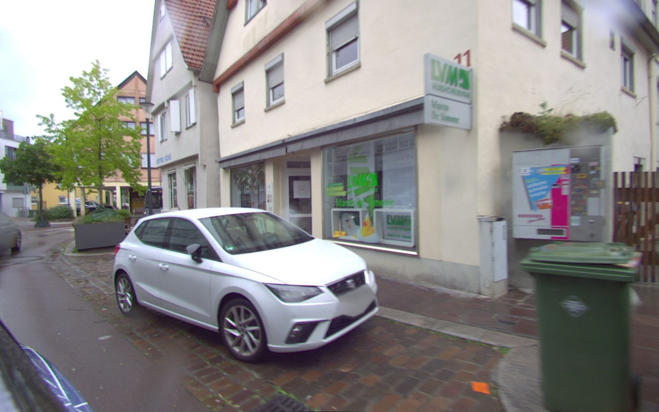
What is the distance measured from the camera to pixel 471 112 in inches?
191

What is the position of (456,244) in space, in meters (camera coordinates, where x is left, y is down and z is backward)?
(-1.98, 0.58, -5.13)

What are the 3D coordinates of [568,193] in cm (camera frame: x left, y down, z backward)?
(-321, -15, -450)

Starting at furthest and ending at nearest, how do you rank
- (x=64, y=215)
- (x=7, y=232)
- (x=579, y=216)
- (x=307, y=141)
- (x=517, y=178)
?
1. (x=64, y=215)
2. (x=7, y=232)
3. (x=307, y=141)
4. (x=517, y=178)
5. (x=579, y=216)

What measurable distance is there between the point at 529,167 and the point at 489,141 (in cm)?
62

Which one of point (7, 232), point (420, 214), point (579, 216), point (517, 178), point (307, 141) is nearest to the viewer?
point (579, 216)

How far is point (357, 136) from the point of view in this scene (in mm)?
6547

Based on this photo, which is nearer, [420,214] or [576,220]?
[576,220]

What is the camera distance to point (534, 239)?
493cm

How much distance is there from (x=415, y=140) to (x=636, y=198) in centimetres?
329

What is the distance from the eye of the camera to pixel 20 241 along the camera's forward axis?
13.2 m

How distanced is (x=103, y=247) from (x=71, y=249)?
6.74 ft

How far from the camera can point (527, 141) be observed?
16.4 ft

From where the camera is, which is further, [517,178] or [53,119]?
[53,119]

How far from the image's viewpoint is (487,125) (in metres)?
4.89

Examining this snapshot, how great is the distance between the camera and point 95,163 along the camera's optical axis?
12057 mm

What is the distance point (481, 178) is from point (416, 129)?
5.35 feet

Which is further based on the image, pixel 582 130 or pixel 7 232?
pixel 7 232

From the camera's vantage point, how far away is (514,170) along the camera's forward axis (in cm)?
509

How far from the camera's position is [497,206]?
16.6 ft

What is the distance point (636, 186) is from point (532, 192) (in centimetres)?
152

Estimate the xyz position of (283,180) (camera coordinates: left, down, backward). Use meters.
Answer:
(1.18, -0.69, -9.96)

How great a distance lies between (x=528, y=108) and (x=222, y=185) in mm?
10466
